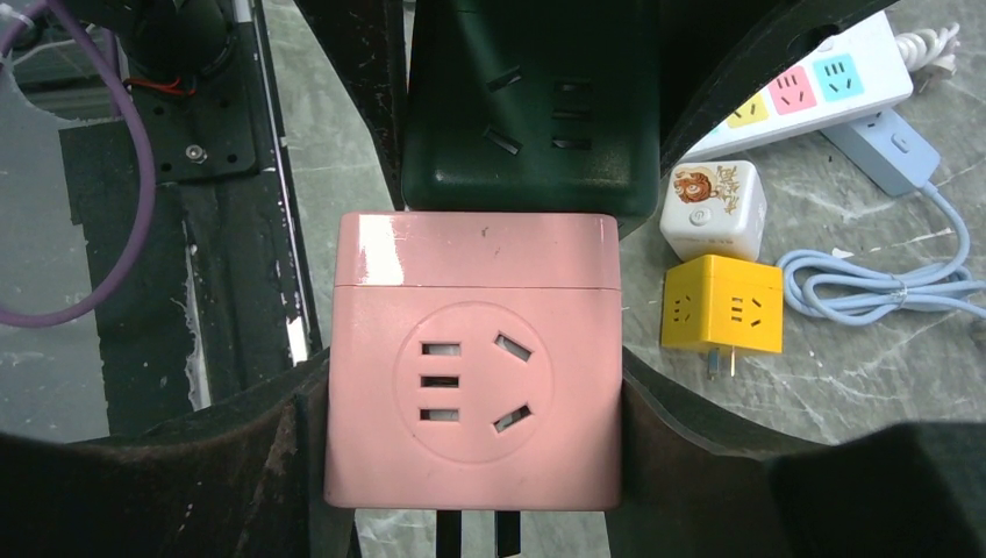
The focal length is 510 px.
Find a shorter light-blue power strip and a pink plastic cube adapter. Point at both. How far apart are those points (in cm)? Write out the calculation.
Shorter light-blue power strip: at (892, 150), depth: about 42.0 cm
Pink plastic cube adapter: at (474, 349), depth: about 9.9 cm
Offset across the image: about 35.5 cm
Depth offset = 42.0 - 9.9 = 32.1 cm
Distance = sqrt(offset across the image^2 + depth offset^2) = sqrt(35.5^2 + 32.1^2) = 47.9 cm
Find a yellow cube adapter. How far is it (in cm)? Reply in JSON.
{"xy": [720, 305], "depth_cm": 32.6}
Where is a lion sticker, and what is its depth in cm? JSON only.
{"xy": [694, 187], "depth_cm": 34.6}
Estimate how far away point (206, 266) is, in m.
0.33
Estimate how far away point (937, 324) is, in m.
0.43
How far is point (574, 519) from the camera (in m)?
0.34
